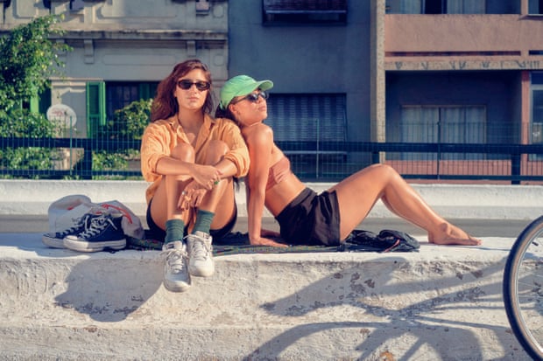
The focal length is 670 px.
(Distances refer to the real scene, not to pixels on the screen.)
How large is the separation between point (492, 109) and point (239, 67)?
7.86m

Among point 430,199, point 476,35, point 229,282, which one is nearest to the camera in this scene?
point 229,282

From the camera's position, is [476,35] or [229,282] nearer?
[229,282]

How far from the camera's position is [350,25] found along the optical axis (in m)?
20.5

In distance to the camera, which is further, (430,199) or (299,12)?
(299,12)

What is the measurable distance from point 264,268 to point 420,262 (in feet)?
2.70

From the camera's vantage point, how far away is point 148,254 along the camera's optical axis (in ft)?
11.8

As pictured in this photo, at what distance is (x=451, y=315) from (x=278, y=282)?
91cm

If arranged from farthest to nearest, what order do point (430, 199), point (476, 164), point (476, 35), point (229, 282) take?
1. point (476, 35)
2. point (476, 164)
3. point (430, 199)
4. point (229, 282)

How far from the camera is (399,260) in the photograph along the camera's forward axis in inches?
138

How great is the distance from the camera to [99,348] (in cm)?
334

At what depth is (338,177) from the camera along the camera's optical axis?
1308 cm

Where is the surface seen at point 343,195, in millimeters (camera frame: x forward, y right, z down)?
(4145, 446, 92)

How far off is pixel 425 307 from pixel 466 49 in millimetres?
17294

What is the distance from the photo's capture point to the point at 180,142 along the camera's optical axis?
13.3 feet

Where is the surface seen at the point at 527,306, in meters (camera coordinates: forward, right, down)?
(3.37, 1.28, 0.63)

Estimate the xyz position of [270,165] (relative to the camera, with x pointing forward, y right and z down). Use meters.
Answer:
(4.14, -0.01, -0.09)

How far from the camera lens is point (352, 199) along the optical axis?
4.14 meters

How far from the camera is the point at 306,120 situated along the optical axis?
760 inches

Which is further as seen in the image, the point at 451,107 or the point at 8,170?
the point at 451,107

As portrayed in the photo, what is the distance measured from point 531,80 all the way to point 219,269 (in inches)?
719

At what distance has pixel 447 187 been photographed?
11438 mm

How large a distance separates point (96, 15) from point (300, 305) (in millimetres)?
18410
